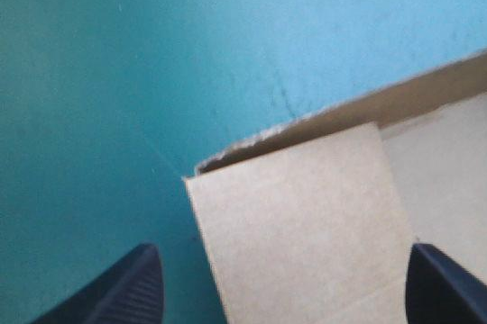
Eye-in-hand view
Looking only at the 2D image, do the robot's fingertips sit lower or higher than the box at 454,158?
lower

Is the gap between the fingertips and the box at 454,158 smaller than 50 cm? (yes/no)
yes

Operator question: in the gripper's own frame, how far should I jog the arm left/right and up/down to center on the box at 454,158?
right by 10.8 cm, down by 2.9 cm

